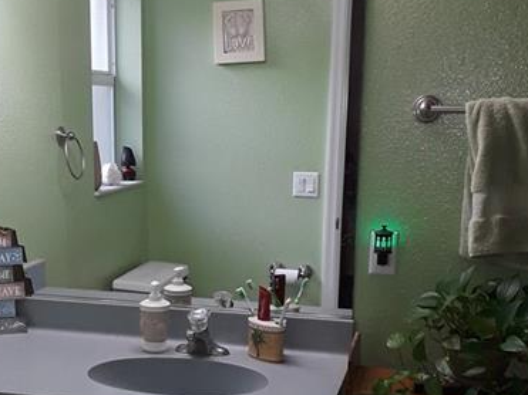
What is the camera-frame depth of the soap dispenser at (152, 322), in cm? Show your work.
Edge pixels: (154, 283), (154, 352)
Physical size across the line of sight ≈ 18.7 cm
Size in the image = 352 - 283 = 69 px
Focal length ≈ 890 px
Distance from the camera = focal length · physical size / size in the image = 890 · 18.7 / 69 = 241.2 cm
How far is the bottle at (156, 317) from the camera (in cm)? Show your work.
Edge pixels: (154, 283), (154, 352)
Physical size across the line of sight ≈ 18.8 cm
Size in the image = 352 - 283 = 69 px
Distance from the camera = focal length · physical size / size in the image = 890 · 18.8 / 69 = 242.5 cm
